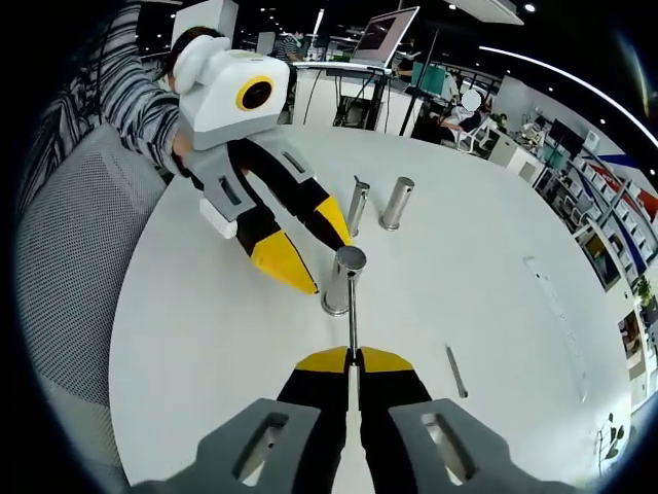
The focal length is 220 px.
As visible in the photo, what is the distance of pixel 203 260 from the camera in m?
0.185

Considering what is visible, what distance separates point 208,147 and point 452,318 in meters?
0.258

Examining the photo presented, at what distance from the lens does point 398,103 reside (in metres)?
1.588

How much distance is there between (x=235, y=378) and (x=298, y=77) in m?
2.114

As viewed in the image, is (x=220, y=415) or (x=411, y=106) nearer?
(x=220, y=415)

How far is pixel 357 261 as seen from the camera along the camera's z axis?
0.438 feet

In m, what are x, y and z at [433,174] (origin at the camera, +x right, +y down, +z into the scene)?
(0.187, -0.160, 0.400)

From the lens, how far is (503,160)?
233.6 centimetres

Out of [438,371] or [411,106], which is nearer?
[438,371]

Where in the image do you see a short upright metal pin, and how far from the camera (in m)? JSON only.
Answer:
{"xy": [341, 281], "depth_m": 0.142}

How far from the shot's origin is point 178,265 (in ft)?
0.572

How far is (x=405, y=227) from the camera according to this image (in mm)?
268

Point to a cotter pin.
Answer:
(352, 310)

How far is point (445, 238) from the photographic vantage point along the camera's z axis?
0.271m

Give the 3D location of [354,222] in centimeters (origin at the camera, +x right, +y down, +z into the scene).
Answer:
(1.2, -3.0, 22.4)

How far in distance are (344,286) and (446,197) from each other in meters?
0.300

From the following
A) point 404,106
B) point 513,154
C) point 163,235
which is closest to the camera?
point 163,235

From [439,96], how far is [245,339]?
188.1 centimetres

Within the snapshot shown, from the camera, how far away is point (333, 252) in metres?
0.220
